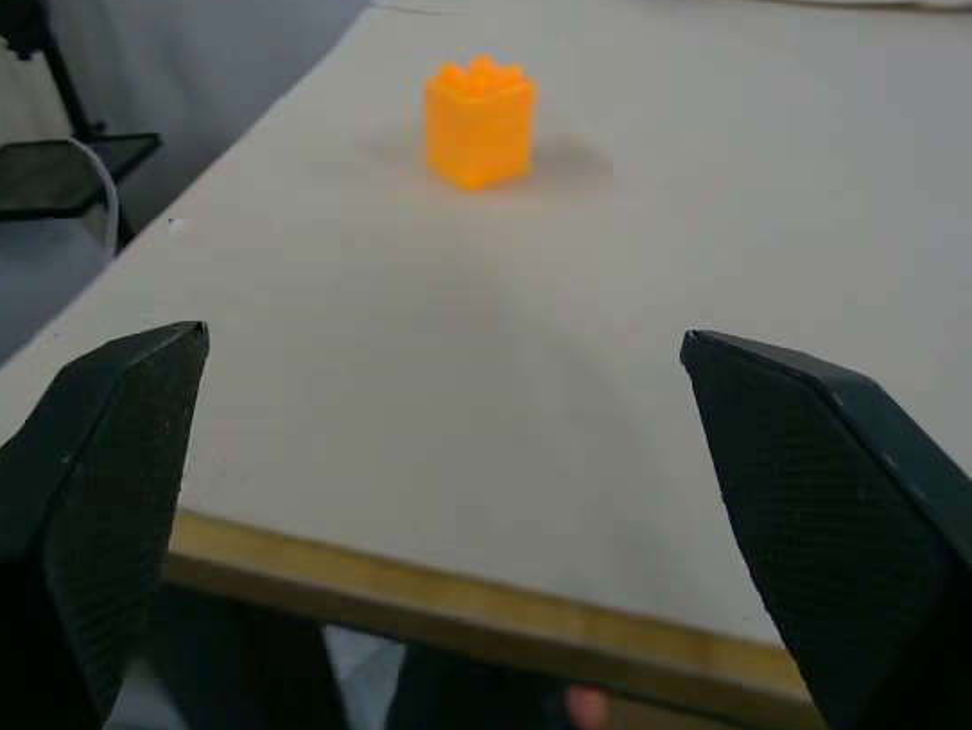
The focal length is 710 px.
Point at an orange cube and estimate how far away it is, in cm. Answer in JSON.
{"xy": [479, 121], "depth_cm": 28.9}
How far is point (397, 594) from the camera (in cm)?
16.5
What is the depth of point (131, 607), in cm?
7.3
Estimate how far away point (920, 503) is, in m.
0.060
